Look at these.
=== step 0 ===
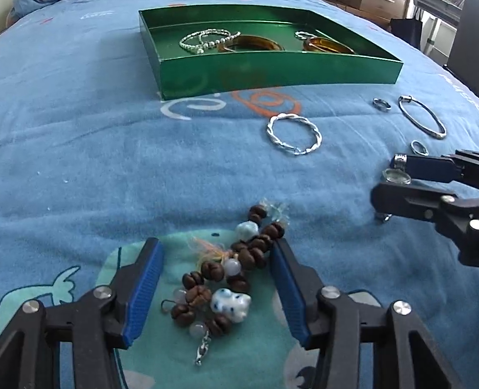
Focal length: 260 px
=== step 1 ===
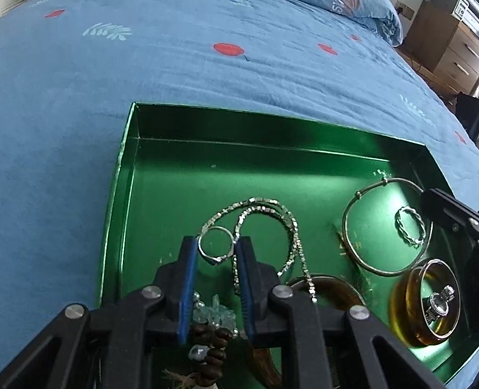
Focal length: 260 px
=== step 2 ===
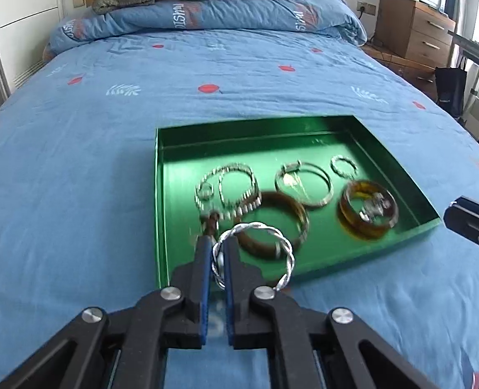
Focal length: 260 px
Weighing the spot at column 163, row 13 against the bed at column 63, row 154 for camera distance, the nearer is the bed at column 63, row 154.
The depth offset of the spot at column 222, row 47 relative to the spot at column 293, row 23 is -25 cm.
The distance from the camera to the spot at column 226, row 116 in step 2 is 39 cm.
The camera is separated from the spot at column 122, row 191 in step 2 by 27 cm.
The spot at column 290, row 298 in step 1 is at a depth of 8 cm.
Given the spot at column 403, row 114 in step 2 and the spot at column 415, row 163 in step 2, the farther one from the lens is the spot at column 403, row 114 in step 2.
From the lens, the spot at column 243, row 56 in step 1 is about 30 cm away.
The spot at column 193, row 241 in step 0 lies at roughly 12 cm from the camera.
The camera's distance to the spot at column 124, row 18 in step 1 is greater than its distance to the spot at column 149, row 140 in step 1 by 14 cm.
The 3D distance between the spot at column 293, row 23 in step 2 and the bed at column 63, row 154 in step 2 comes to 109 cm.
